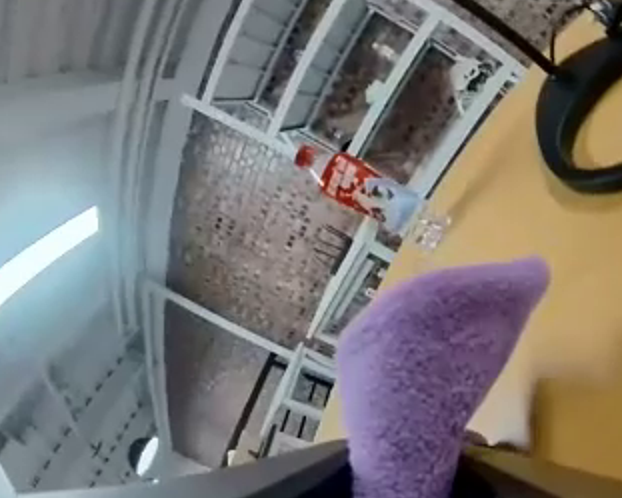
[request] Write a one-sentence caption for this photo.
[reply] A fuzzy piece of fabric is held up over a yellowish tabletop in a tilted view of a room with brick walls.
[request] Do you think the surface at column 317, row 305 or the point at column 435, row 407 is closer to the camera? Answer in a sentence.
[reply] The point at column 435, row 407 is closer.
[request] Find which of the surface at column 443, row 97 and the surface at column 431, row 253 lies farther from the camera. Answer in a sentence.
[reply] The surface at column 443, row 97, it's more distant.
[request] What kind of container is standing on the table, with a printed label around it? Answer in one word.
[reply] Bottle
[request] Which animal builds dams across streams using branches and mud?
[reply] Beavers build dams across streams using branches and mud.
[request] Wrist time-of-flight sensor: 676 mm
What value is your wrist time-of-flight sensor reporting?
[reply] My wrist time-of-flight sensor is reporting 676 mm.
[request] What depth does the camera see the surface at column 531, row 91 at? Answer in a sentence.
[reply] That's 30.8 cm.
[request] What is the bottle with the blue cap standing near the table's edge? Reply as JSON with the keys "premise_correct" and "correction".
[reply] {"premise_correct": false, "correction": "The bottle's cap is red, not blue."}
